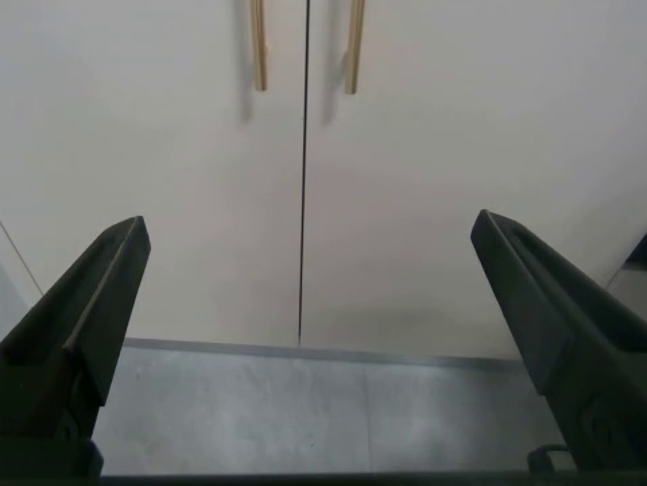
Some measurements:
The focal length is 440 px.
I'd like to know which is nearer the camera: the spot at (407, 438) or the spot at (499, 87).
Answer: spot at (499, 87)
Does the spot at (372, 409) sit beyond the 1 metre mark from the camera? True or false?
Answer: false
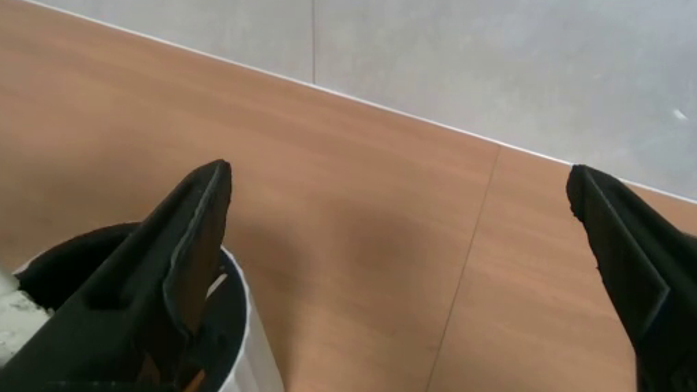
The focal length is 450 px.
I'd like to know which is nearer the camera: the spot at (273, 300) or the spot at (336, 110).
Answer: spot at (273, 300)
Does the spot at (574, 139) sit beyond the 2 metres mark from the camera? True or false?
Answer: false
